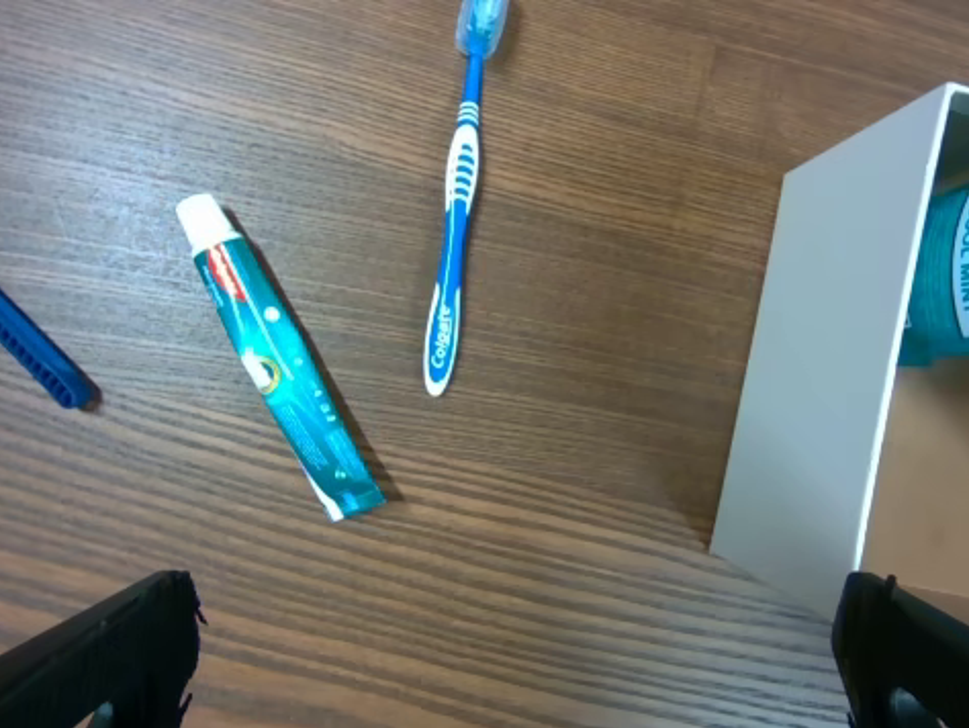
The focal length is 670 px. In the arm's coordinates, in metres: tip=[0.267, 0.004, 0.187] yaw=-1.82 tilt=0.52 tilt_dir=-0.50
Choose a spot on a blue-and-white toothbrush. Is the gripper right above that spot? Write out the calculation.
Blue-and-white toothbrush: at (467, 166)
Where the gripper would land: (456, 465)
Gap right in the picture ≈ 0.003 m
Gap up in the picture ≈ 0.129 m
Picture right, in the arm's axes = (cos(yaw), sin(yaw)) = (cos(-1.82), sin(-1.82)) = (-0.247, -0.969)
Picture up, in the arm's axes = (-sin(yaw), cos(yaw)) = (0.969, -0.247)
Move = gap right × picture right + gap up × picture up = 0.003 × (-0.247, -0.969) + 0.129 × (0.969, -0.247) = (0.124, -0.035) m
New position = tip + move = (0.267, 0.004) + (0.124, -0.035) = (0.391, -0.031) m
Distance to move = √(0.124² + (-0.035)²) = 0.129 m
Lined up (within 0.02 m)? 0.129 ≥ 0.02, so no
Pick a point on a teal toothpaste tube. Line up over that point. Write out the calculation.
Teal toothpaste tube: at (254, 313)
Where the gripper would land: (456, 465)
Gap right in the picture ≈ -0.081 m
Gap up in the picture ≈ 0.063 m
Picture right, in the arm's axes = (cos(yaw), sin(yaw)) = (cos(-1.82), sin(-1.82)) = (-0.247, -0.969)
Picture up, in the arm's axes = (-sin(yaw), cos(yaw)) = (0.969, -0.247)
Move = gap right × picture right + gap up × picture up = -0.081 × (-0.247, -0.969) + 0.063 × (0.969, -0.247) = (0.081, 0.063) m
New position = tip + move = (0.267, 0.004) + (0.081, 0.063) = (0.348, 0.067) m
Distance to move = √(0.081² + 0.063²) = 0.103 m
Lined up before the move (within 0.02 m)? 0.103 ≥ 0.02, so no
